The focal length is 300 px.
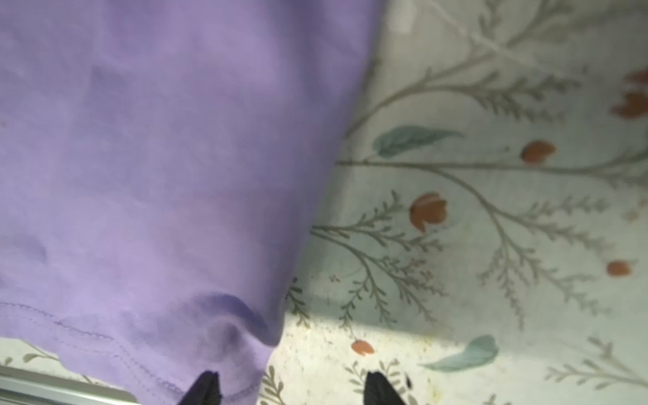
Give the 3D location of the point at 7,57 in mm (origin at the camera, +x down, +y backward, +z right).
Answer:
(-37, -75, -86)

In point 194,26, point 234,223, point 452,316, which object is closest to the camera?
point 194,26

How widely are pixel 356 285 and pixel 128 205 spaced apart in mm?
79

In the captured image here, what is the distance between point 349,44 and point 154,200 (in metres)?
0.068

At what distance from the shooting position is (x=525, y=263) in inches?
4.14

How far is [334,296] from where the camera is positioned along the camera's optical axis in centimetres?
11.2

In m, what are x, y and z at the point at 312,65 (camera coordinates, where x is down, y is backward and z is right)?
(-0.033, -0.080, -0.003)

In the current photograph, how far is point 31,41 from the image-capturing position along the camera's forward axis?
7.4 centimetres

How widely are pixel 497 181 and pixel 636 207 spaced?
0.040 metres

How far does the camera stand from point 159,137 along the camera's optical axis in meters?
0.078

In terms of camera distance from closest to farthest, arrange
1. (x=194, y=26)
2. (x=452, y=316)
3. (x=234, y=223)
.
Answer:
(x=194, y=26) < (x=234, y=223) < (x=452, y=316)

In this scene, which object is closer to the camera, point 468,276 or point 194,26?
point 194,26

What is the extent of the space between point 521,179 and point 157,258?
115 millimetres

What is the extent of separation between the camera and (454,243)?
10.3 cm

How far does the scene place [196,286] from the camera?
100 mm

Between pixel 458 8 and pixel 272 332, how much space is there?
0.107m

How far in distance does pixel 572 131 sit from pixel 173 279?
127mm

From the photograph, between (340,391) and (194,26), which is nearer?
(194,26)

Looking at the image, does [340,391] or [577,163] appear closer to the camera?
[577,163]

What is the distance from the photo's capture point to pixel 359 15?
3.15 inches

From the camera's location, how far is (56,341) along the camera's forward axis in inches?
4.52

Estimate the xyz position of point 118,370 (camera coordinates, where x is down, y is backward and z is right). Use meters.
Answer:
(0.066, -0.116, -0.086)

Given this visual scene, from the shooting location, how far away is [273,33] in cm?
7.4
